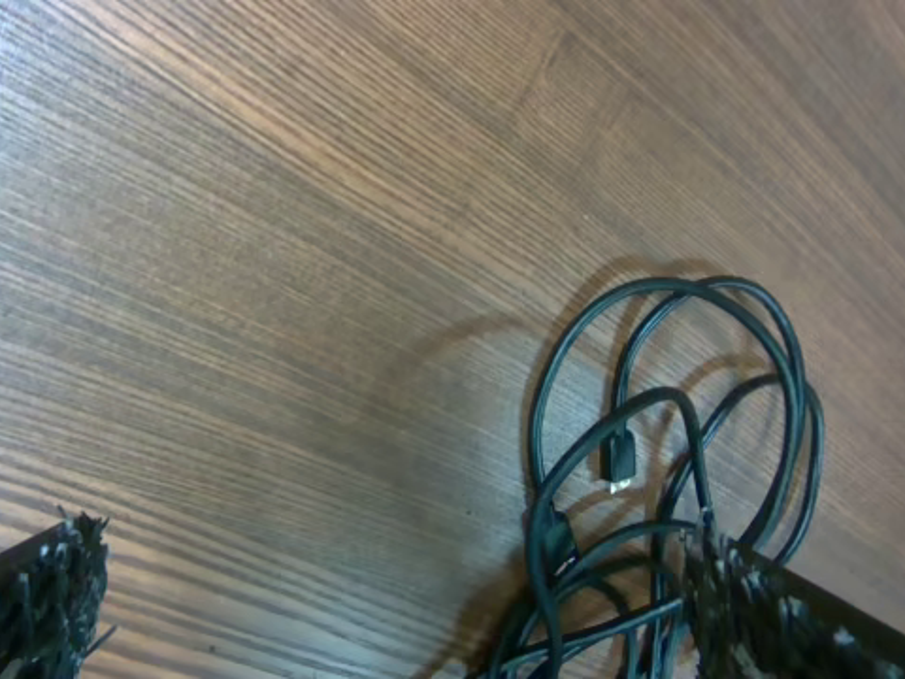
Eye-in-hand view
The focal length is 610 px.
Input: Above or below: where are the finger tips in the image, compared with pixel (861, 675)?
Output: The finger tips appear above pixel (861, 675) in the image.
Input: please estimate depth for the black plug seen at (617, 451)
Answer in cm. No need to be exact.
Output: It's about 27 cm away.
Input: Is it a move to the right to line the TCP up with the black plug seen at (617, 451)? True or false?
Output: True
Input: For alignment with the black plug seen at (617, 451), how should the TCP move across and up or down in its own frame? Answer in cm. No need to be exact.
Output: Shift 10 cm to the right and 9 cm down.
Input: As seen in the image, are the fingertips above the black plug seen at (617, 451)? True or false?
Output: False.
